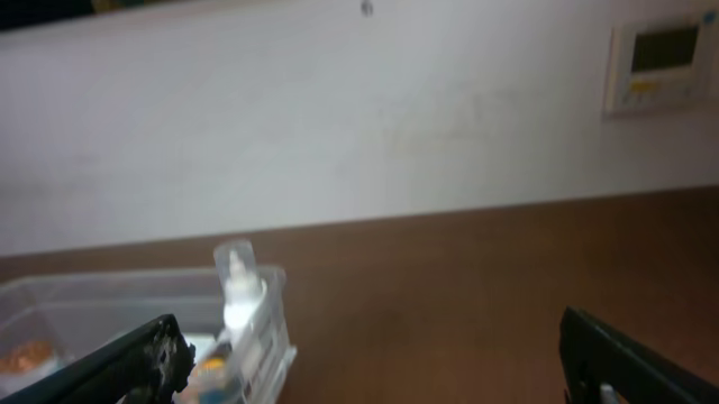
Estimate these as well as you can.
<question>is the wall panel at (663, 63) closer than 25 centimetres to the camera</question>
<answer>no</answer>
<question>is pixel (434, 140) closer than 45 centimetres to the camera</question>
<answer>no</answer>
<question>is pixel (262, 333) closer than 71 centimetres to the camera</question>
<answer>yes</answer>
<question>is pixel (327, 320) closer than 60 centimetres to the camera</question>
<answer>yes</answer>
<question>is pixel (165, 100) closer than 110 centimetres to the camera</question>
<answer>yes</answer>
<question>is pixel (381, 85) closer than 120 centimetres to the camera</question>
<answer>yes</answer>
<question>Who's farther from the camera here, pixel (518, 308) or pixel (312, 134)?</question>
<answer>pixel (312, 134)</answer>
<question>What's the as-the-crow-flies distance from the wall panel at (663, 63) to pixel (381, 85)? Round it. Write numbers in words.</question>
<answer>forty-one centimetres</answer>
